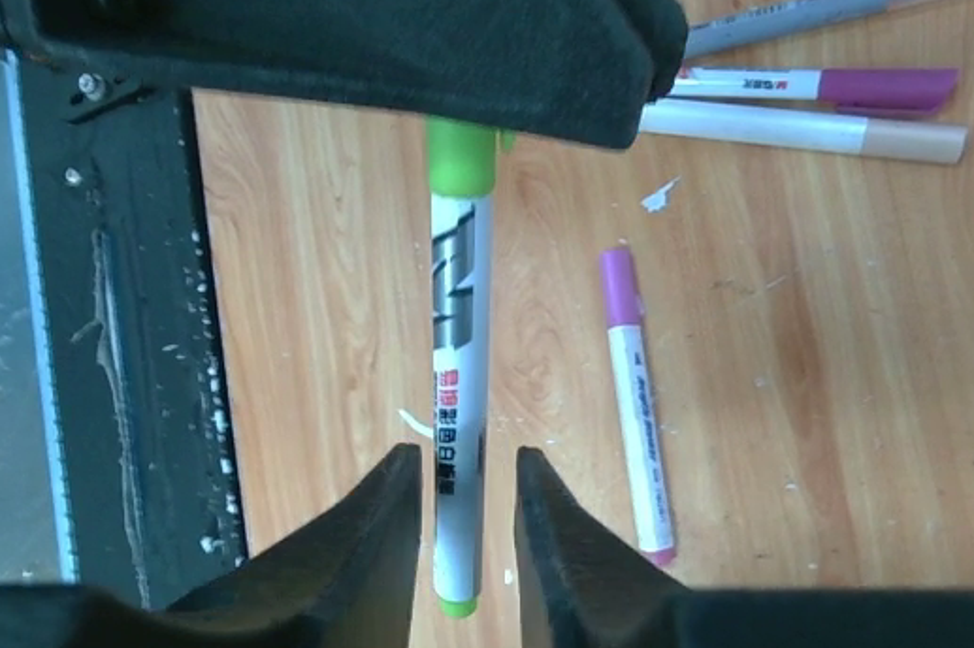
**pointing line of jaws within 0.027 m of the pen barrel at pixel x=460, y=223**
Nope.

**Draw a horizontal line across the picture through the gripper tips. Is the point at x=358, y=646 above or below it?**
In the picture, the point at x=358, y=646 is below the gripper tips.

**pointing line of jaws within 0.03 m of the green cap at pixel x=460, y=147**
Nope.

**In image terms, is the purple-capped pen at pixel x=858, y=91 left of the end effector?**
Nope.

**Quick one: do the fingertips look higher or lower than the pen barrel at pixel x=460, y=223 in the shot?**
In the shot, the fingertips appear lower than the pen barrel at pixel x=460, y=223.

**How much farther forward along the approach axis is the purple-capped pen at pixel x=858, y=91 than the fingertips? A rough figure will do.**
16 cm ahead.

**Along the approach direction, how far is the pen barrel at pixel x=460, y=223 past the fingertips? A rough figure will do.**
The pen barrel at pixel x=460, y=223: 1 cm.

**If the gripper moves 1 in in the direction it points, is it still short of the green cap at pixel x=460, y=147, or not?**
Nope.

